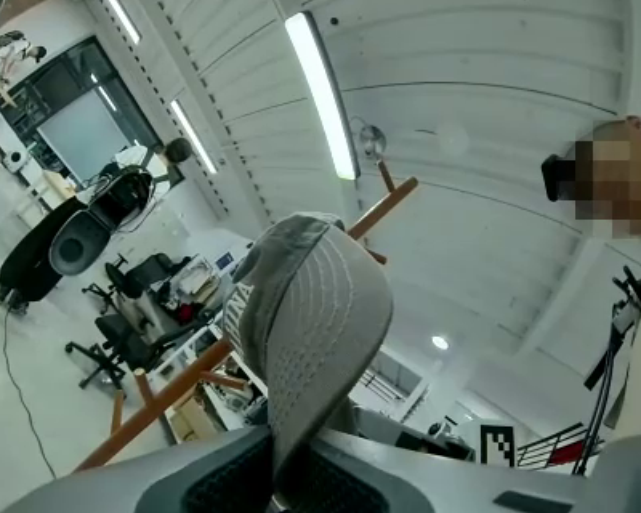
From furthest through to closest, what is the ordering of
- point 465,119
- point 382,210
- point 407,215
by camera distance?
point 407,215, point 465,119, point 382,210

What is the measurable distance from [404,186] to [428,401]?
6.324 feet

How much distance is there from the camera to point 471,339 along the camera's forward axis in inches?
98.58

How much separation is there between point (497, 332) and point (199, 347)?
3.147m

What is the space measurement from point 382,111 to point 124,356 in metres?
2.649

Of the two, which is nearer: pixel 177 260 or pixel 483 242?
pixel 483 242

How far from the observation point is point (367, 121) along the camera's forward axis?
190.3 cm

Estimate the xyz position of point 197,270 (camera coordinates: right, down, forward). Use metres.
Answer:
(-2.763, 0.234, 5.062)

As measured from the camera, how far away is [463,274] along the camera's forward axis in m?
2.167

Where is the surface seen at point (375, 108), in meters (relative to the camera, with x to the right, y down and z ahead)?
(0.438, -1.119, 1.785)

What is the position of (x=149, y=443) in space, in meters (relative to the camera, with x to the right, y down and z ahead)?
(-1.373, 1.505, 1.285)

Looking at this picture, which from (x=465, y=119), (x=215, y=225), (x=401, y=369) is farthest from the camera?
(x=215, y=225)

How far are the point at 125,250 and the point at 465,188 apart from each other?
5037 mm

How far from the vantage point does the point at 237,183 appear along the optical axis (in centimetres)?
402.5

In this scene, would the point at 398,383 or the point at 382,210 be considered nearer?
the point at 382,210

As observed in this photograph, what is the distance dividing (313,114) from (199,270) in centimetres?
425.6

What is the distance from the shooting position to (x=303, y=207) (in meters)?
3.285

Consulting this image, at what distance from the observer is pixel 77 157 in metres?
3.094

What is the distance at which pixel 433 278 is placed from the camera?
2467mm

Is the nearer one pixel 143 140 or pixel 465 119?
pixel 465 119

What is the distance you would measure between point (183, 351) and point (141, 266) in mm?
1657

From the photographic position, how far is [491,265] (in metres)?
1.906

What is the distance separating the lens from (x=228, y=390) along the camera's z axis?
179.8 centimetres
